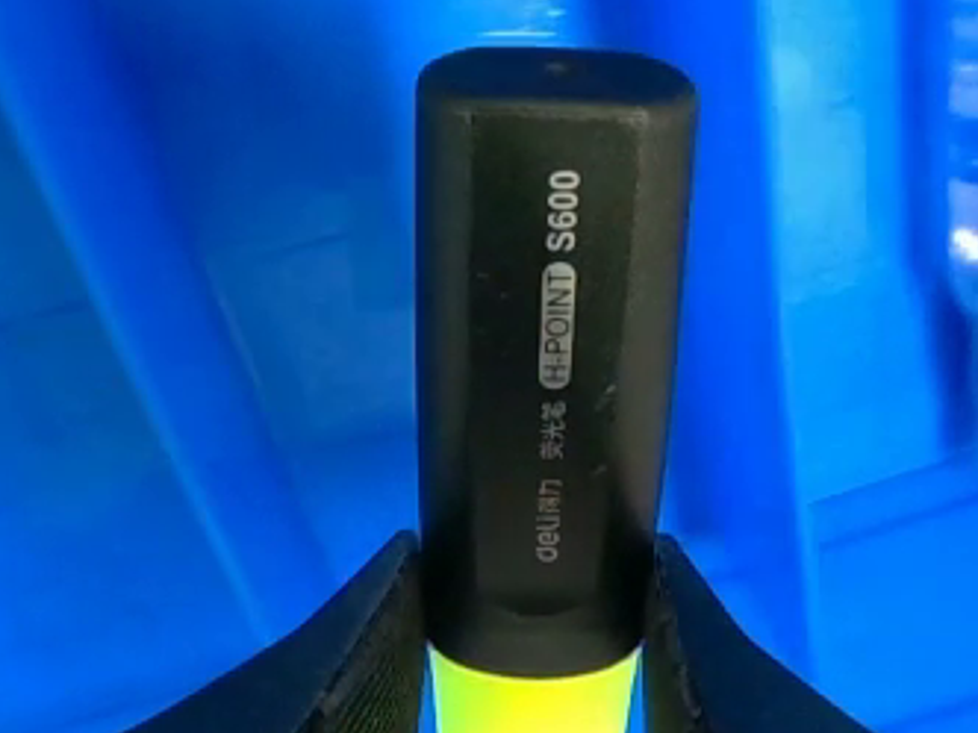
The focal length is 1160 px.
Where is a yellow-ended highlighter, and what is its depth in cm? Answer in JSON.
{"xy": [555, 148], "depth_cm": 10.8}
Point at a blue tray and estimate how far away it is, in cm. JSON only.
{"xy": [42, 13], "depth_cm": 14.1}
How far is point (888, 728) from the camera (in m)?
0.204
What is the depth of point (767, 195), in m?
0.147
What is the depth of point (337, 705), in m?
0.090
